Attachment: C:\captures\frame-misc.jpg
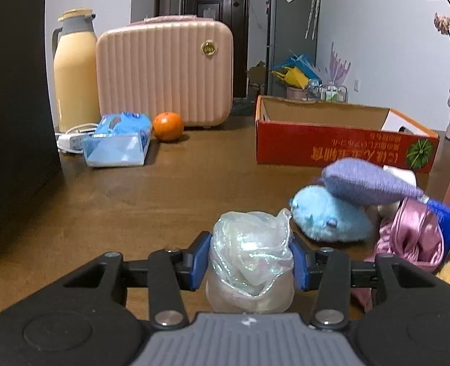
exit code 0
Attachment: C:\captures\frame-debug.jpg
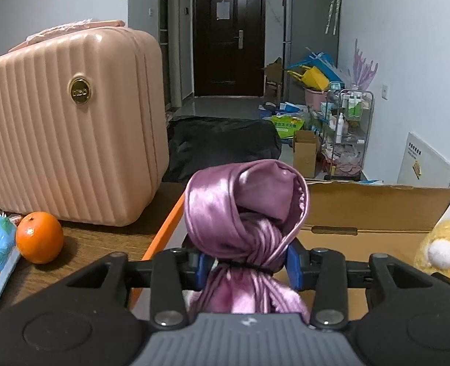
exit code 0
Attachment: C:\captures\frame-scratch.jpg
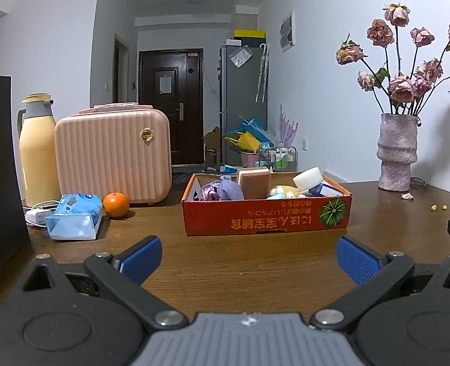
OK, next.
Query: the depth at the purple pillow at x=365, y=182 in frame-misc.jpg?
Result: 8.2 inches
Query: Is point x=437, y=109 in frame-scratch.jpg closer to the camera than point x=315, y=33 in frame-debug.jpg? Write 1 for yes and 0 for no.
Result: 1
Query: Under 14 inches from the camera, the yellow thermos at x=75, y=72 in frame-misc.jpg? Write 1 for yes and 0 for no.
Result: 0
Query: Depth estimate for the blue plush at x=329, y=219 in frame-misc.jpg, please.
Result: 9.4 inches
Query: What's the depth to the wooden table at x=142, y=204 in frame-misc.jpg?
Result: 13.0 inches
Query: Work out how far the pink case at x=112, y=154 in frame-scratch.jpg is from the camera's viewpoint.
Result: 24.8 inches
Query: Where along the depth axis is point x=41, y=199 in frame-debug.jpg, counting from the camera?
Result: 12.1 inches
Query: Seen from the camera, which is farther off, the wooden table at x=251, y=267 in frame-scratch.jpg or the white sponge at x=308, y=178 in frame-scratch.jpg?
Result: The white sponge
